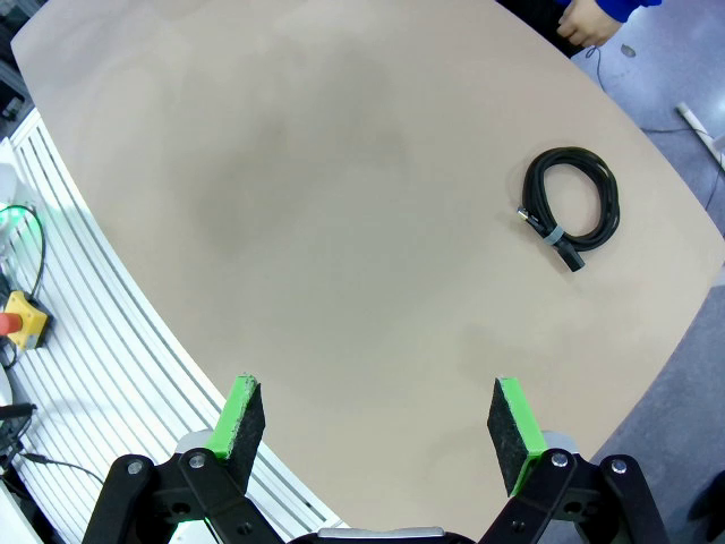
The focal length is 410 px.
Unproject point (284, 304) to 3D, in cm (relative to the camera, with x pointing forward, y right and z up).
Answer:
(41.9, -8.2, -2.3)

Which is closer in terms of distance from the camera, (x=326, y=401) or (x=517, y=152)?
(x=326, y=401)

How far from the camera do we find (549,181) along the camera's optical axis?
42.6cm

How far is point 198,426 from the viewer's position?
0.55m

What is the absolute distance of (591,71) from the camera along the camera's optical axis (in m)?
1.40

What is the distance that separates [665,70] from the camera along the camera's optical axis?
54.71 inches

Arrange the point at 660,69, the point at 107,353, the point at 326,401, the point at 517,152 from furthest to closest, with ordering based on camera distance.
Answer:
the point at 660,69, the point at 107,353, the point at 517,152, the point at 326,401

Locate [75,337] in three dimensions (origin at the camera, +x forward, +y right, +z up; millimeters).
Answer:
(571, -493, -93)

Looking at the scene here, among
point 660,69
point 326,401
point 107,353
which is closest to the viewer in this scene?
point 326,401

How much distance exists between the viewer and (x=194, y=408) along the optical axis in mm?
550

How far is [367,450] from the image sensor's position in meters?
0.40

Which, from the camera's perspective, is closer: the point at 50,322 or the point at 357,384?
the point at 357,384

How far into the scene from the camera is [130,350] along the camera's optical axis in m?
0.56

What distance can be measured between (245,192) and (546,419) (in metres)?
0.41

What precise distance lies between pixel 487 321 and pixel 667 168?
13.35 inches

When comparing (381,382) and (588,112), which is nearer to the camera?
(381,382)

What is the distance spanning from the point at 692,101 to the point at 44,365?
99.79 inches

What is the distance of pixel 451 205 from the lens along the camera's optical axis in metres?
0.43

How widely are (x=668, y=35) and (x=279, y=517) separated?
2550 mm

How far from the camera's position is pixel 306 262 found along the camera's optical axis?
0.42 m

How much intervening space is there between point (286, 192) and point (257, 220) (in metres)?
0.04

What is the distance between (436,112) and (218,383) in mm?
388

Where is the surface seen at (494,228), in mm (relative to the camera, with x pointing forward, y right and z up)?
(422, 139, 58)
